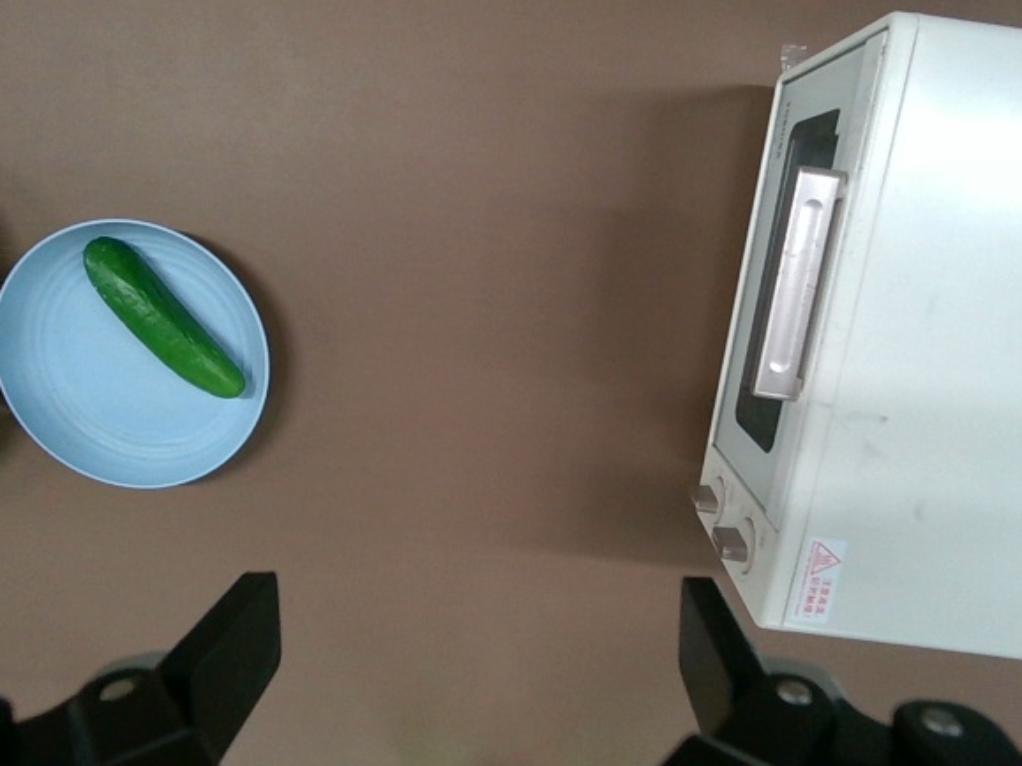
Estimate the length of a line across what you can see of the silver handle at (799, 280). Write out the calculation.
True size ≈ 13.3 cm
Edge pixels: (775, 397), (823, 169)
Size in the image = √((823 - 775)² + (397 - 169)²) = 233 px
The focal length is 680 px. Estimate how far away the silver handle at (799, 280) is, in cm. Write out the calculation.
Depth = focal length · true size / size in the image = 680 · 13.3 / 233 = 38.8 cm
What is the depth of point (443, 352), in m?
0.589
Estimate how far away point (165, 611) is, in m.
0.632
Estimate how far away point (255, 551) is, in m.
0.622
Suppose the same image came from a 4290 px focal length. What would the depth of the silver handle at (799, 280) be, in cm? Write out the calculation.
Depth = focal length · true size / size in the image = 4290 · 13.3 / 233 = 244.9 cm
